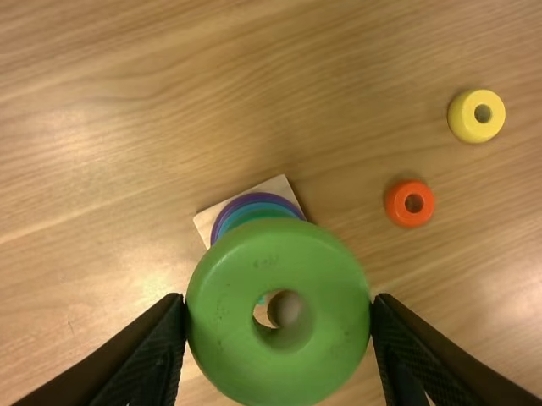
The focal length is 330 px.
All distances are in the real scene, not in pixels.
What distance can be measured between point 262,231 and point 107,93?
25.2 centimetres

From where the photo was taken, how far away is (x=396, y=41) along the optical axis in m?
0.303

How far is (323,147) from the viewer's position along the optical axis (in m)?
0.297

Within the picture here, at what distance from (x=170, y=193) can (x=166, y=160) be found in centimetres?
2.8

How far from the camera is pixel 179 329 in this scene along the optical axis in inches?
3.42

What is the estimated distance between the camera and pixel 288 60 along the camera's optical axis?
0.958 feet

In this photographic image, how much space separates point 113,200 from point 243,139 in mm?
122

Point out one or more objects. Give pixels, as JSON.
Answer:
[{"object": "light green ring", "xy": [233, 314]}]

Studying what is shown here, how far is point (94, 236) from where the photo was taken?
0.908 feet

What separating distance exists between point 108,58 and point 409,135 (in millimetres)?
272

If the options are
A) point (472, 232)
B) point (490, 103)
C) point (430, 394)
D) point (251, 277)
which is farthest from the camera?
point (472, 232)

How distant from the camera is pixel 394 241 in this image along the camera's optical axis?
1.007 ft

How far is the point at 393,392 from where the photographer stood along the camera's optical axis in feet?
0.258

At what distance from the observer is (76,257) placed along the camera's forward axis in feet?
0.904

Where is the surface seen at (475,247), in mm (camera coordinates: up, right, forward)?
(-45, 194, 317)

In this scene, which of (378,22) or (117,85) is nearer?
(117,85)

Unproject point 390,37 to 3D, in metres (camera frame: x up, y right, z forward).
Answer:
(0.151, 0.108, 0.302)

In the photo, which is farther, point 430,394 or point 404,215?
point 404,215
